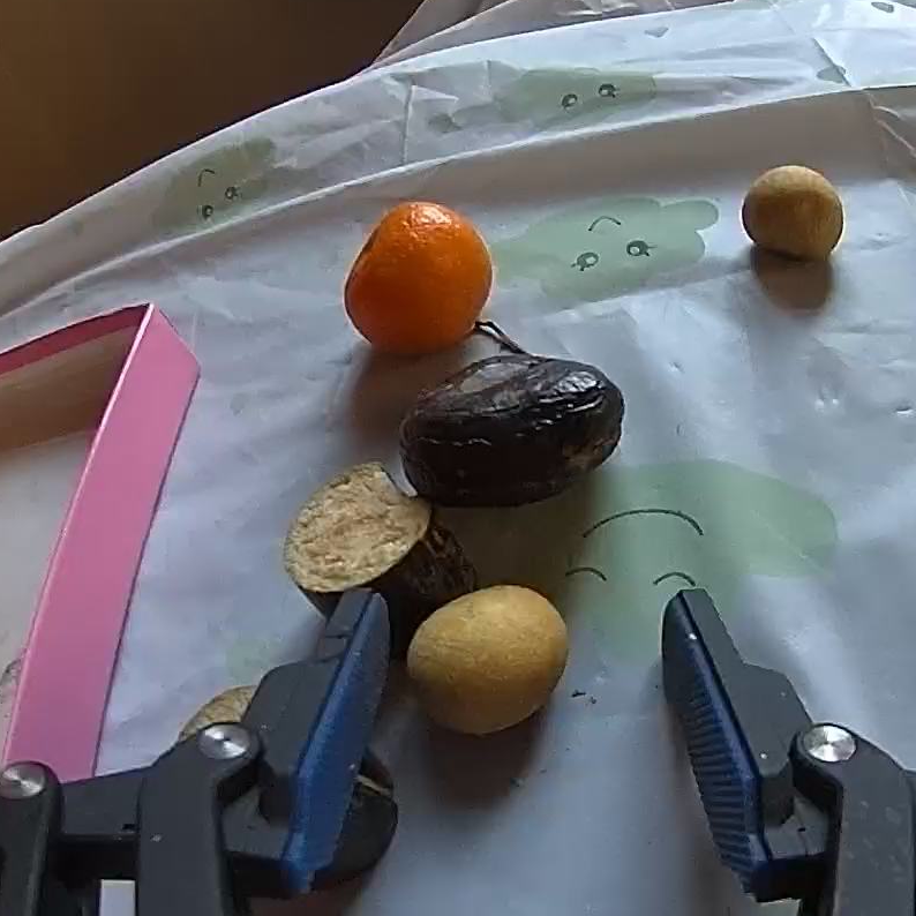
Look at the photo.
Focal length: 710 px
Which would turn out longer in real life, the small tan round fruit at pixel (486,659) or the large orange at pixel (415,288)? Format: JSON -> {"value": "large orange"}
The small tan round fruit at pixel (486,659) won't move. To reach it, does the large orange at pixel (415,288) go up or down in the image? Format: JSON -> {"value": "down"}
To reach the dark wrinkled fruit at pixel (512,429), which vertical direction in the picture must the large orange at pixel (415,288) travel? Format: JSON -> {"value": "down"}
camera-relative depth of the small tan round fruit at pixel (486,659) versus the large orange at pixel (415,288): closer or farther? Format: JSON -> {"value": "closer"}
